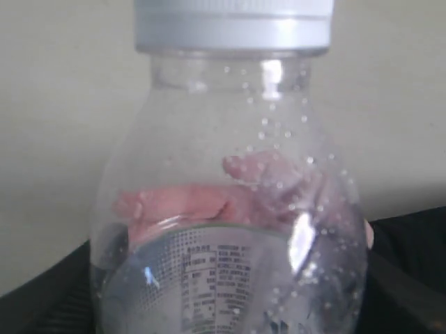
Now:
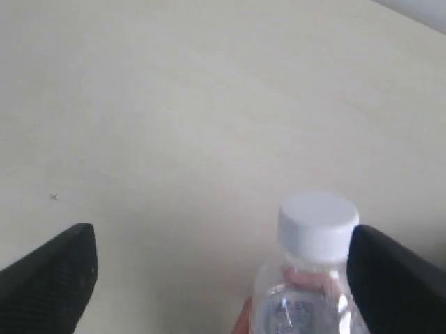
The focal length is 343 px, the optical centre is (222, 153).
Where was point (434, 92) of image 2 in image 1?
[397, 54]
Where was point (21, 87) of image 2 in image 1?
out of view
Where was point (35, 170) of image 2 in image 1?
out of view
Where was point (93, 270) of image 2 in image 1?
on the gripper
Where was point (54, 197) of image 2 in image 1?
out of view
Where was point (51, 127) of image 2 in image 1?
out of view
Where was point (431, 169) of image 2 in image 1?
[418, 151]
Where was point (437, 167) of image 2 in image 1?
[424, 146]
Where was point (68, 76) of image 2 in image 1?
out of view
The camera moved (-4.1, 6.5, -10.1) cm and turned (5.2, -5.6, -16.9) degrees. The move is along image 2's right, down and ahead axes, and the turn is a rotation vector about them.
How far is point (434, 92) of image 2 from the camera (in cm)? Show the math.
Same point in image 1: (397, 54)
Lens distortion: small
Corrected for the turn = (397, 54) rotated by (-5.2, 5.6, 16.9) degrees = (456, 144)
Disparity in y = 144 - 92 = 52 px
Pixels from centre = 144 - 153 = -9 px
Depth = (focal length · move down - pixels from centre · move ahead) / disparity = (343 · 6.5 - (-9) · (-10.1)) / 52 = (2229.5 - 90.9) / 52 = 2138.6 / 52 = 41.1 cm
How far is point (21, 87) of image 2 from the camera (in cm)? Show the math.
Same point in image 1: out of view, so can't triangulate
Estimated depth ≈ 38.2 cm
